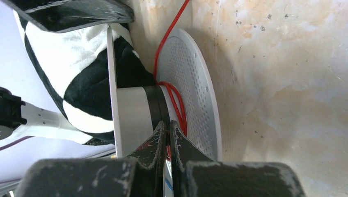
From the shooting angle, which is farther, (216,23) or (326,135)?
(216,23)

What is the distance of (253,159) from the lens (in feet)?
0.474

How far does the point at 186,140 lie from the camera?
0.332 ft

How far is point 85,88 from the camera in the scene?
0.248 m

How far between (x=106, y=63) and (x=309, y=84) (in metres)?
0.232

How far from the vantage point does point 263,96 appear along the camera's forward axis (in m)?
0.122

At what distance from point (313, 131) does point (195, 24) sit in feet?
0.423

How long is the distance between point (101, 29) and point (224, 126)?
0.227 meters

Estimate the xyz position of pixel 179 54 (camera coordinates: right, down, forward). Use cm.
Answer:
(0.6, -4.3, 16.8)

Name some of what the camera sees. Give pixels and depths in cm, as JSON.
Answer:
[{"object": "perforated flange", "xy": [192, 82], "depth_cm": 14.6}]

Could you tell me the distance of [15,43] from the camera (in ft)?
2.173

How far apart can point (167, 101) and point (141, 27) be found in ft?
0.581

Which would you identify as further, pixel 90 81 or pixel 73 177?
pixel 90 81

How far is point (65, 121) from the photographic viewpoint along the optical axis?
1.441 ft

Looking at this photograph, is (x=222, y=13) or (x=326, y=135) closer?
(x=326, y=135)

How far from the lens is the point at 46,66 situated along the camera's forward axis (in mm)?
287

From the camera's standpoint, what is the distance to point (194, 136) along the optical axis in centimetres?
15.8

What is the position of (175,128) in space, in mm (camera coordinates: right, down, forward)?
(1, 20, 121)
